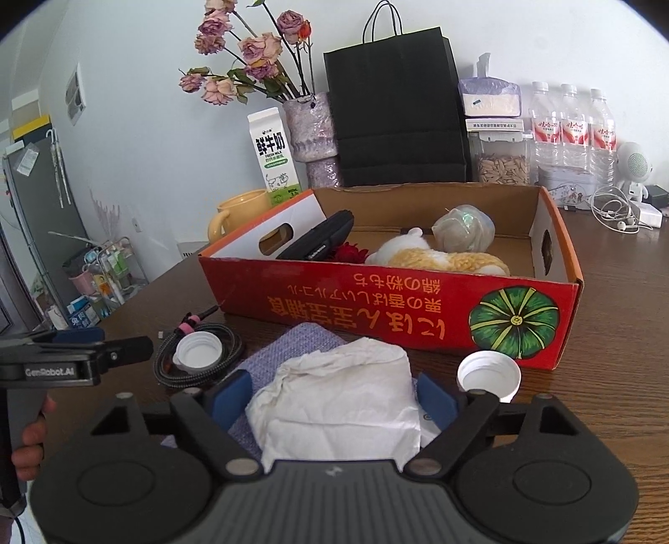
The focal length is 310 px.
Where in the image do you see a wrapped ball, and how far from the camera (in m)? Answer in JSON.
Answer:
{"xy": [463, 228], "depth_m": 0.277}

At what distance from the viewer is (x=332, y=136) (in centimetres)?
59.3

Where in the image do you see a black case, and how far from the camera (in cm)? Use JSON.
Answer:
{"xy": [320, 240], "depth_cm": 30.1}

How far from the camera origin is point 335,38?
524 millimetres

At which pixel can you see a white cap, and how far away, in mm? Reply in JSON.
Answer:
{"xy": [488, 374], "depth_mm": 174}

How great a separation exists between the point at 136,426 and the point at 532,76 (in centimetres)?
72.2

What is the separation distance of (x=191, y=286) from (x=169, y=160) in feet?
3.016

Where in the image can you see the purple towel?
(288, 351)

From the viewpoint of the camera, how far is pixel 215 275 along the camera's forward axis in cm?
29.6

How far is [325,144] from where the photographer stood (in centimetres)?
60.1

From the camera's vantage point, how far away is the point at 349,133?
565mm

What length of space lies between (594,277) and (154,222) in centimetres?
162.8

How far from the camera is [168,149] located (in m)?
0.989

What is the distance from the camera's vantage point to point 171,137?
0.949 metres

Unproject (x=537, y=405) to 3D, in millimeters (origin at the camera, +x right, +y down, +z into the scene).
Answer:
(60, 30, 74)

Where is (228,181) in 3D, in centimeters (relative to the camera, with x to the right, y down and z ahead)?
(-35.5, -40.1, 94.2)

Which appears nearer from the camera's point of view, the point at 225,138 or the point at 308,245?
the point at 308,245

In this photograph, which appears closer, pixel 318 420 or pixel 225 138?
pixel 318 420

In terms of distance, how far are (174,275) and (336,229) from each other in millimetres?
329

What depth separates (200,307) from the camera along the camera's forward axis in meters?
0.363

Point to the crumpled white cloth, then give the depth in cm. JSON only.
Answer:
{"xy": [338, 406], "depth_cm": 12.8}

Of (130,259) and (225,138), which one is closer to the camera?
(225,138)

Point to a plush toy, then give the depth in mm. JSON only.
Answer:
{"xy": [439, 257], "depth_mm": 218}
